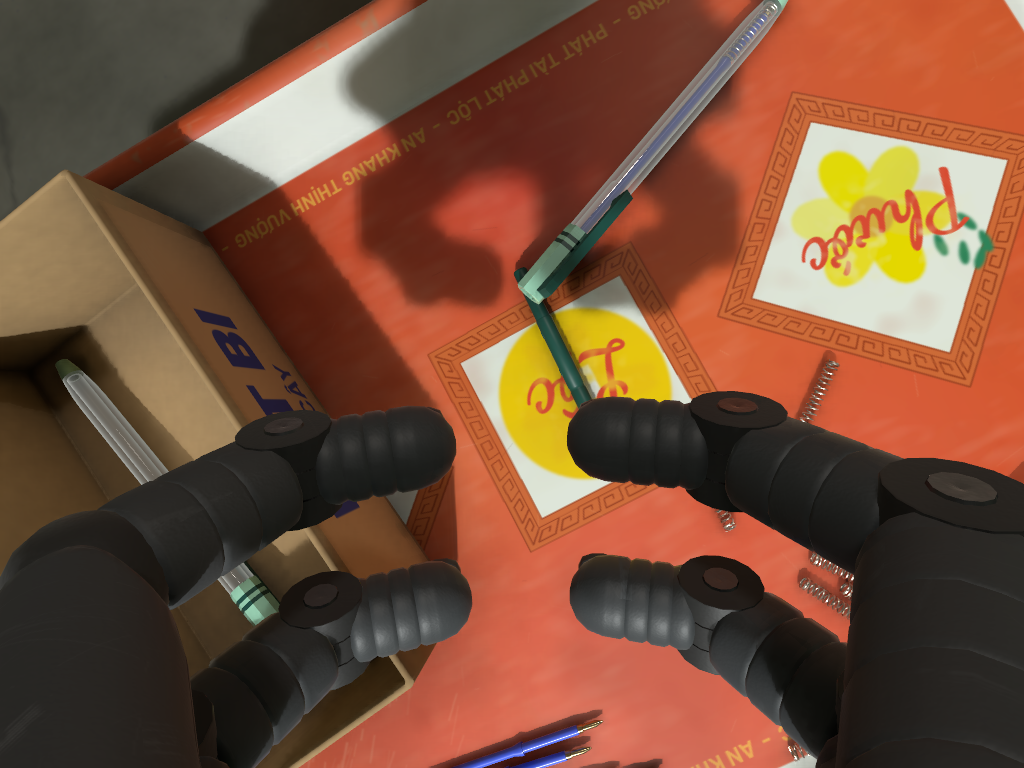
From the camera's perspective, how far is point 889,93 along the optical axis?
197mm

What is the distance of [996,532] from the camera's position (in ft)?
0.213

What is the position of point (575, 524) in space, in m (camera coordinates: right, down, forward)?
(0.022, 0.049, 0.203)

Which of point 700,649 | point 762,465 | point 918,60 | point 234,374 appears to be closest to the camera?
point 762,465

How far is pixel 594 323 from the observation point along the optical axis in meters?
0.205

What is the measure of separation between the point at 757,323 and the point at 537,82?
4.56 inches

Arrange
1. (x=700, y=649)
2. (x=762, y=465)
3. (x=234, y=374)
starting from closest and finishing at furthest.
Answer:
(x=762, y=465) < (x=700, y=649) < (x=234, y=374)

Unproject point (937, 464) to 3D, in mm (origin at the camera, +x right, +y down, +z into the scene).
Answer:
(57, 11, 79)

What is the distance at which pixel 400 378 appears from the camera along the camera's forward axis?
0.694 feet

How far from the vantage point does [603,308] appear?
8.05 inches

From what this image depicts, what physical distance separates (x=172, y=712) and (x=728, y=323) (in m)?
0.188

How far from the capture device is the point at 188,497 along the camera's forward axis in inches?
3.25

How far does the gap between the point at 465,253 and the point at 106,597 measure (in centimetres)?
16.6

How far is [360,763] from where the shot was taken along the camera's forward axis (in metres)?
0.208

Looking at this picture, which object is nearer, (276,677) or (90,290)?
(276,677)

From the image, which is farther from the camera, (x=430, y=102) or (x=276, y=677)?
(x=430, y=102)

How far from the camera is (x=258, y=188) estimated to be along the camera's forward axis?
218 millimetres

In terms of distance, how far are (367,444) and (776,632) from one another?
0.078 metres

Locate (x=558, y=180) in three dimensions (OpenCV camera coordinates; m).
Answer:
(0.017, -0.073, 0.208)

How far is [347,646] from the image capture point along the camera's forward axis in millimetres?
112

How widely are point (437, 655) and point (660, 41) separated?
0.231m

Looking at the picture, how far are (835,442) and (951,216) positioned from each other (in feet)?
0.523
